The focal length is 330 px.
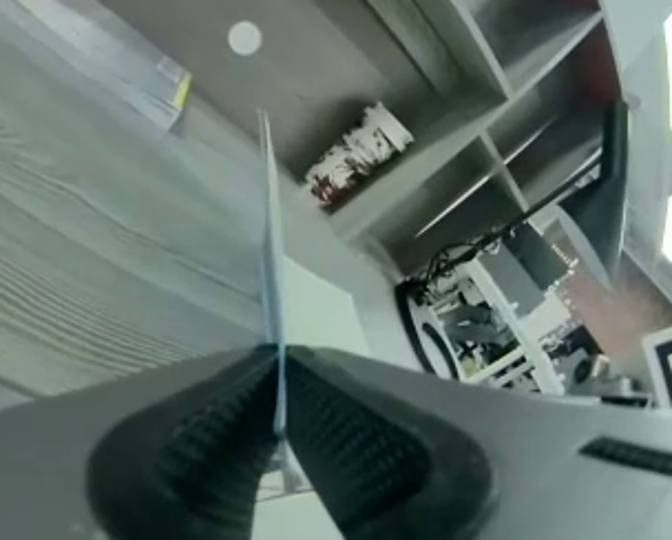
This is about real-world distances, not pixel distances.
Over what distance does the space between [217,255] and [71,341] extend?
5.64 inches

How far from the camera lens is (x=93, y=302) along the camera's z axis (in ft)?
0.512

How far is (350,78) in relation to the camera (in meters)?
0.470

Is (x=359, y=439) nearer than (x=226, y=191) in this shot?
Yes

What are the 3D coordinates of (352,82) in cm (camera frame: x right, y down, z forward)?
(3.4, -29.3, 47.6)

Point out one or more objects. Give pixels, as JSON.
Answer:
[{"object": "notebook", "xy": [270, 248]}]

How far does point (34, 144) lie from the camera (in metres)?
0.155

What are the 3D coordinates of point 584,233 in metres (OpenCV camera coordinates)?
(0.332, -0.033, 0.406)

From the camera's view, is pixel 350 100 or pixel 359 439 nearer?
pixel 359 439

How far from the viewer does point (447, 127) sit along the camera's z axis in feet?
1.564

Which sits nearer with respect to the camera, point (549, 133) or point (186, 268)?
point (186, 268)

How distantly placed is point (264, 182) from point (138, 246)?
0.254 meters

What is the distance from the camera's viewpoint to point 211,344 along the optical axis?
21.3cm

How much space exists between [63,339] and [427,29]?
21.87 inches

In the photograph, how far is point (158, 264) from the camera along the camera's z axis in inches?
8.21

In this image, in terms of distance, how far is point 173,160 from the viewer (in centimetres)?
28.3

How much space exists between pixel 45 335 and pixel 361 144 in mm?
454

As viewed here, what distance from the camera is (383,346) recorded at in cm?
43.1
